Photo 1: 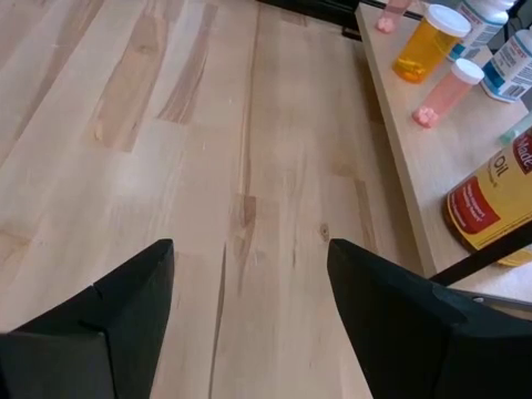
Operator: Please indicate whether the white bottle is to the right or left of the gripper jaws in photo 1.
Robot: Right
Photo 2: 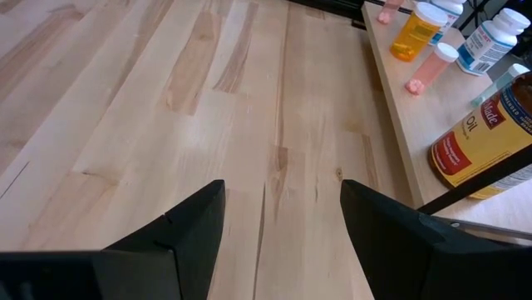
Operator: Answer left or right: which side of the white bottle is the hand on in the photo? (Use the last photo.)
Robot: Left
